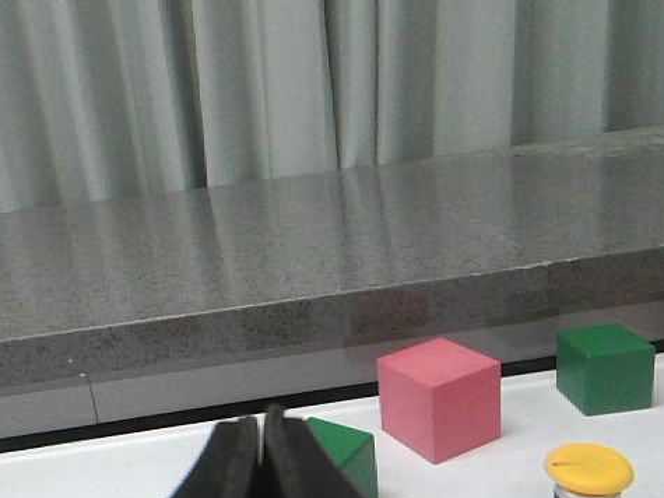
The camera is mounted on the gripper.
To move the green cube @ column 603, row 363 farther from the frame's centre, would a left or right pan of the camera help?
Left.
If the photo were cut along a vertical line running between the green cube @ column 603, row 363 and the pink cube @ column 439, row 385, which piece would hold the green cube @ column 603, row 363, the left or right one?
Right.
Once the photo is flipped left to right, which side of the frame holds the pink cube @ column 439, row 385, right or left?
Left.
